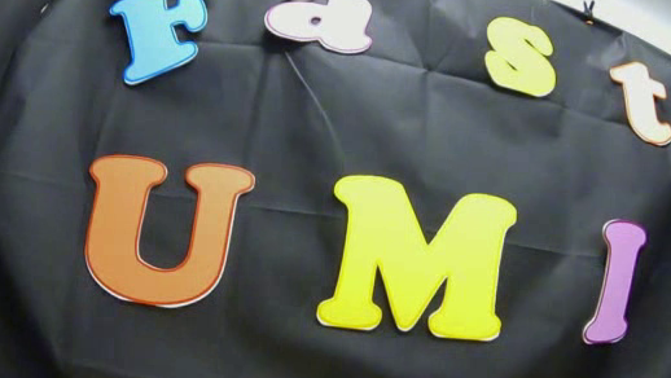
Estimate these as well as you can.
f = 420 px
(1) What depth would a depth sensor at the camera report for pixel (448, 201), in cm? Answer in a sentence.
Solution: The distance between the lens and pixel (448, 201) is 70.9 cm.
(2) camera to pixel (241, 171) distance pls
I need it in cm. Answer in a sentence.
Solution: The photo places pixel (241, 171) at a depth of 68.4 cm.
(3) dist pixel (241, 171) to pixel (238, 16), in cm? Answer in a sentence.
Solution: Measured in 3D, the distance from pixel (241, 171) to pixel (238, 16) is 38.1 cm.
(4) At what distance from the camera does pixel (238, 16) appear, in cm? Answer in a sentence.
Solution: The distance from the camera to pixel (238, 16) is 76.2 cm.
(5) does pixel (99, 140) sit further than 200 cm away from the lens
Solution: no
